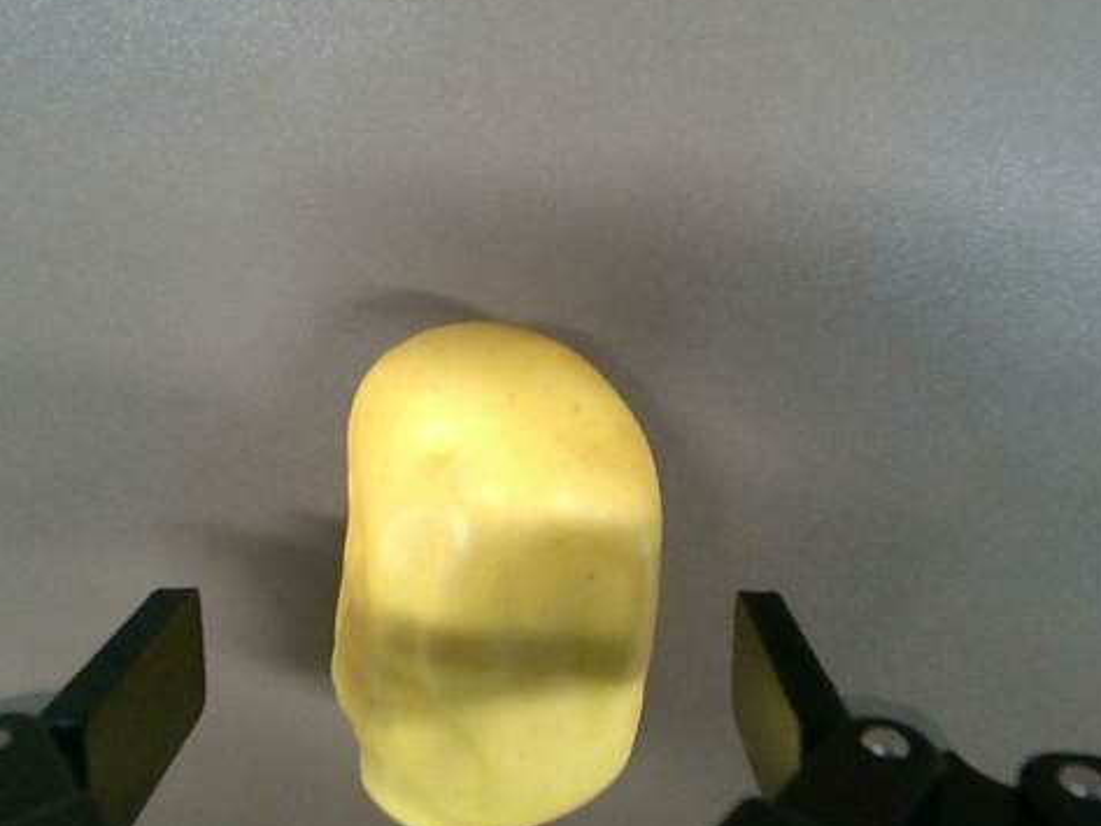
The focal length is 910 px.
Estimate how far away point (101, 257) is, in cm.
17.6
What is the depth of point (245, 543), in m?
0.187
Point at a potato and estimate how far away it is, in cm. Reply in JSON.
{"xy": [506, 520], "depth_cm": 13.2}
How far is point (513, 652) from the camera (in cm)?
13.6
